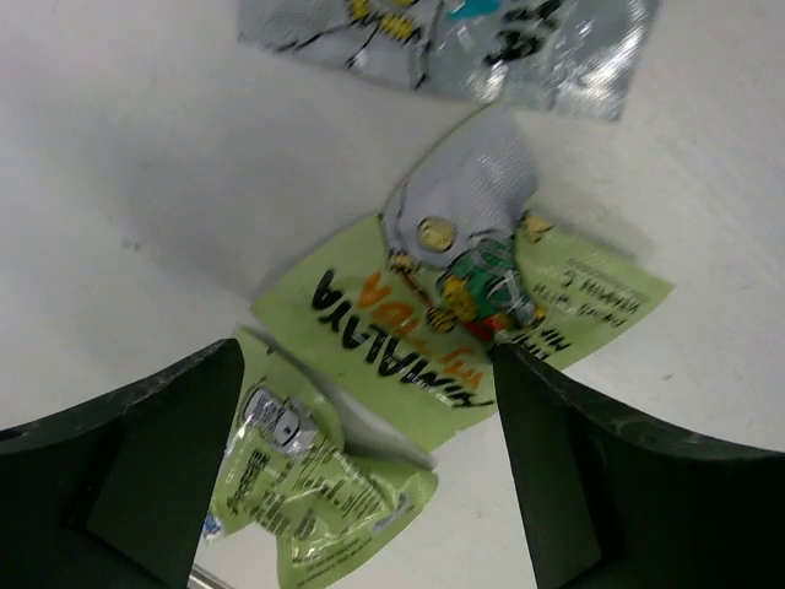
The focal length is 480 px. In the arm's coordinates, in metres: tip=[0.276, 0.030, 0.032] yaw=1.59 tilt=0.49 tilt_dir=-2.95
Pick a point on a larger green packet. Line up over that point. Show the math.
Larger green packet: pixel (396, 309)
Where the gripper would land: (368, 342)
Offset right in the picture ≈ 0.009 m
Offset up in the picture ≈ 0.015 m
Picture right, in the arm's axes = (cos(yaw), sin(yaw)) = (cos(1.59), sin(1.59)) = (-0.019, 1.000)
Picture up, in the arm's axes = (-sin(yaw), cos(yaw)) = (-1.000, -0.019)
Move = offset right × picture right + offset up × picture up = 0.009 × (-0.019, 1.000) + 0.015 × (-1.000, -0.019) = (-0.015, 0.009) m
Goal = tip + move = (0.276, 0.030) + (-0.015, 0.009) = (0.261, 0.039) m
Length of the move = √((-0.015)² + 0.009²) = 0.017 m
Already lined up (within 0.02 m)? 0.017 < 0.02, so yes
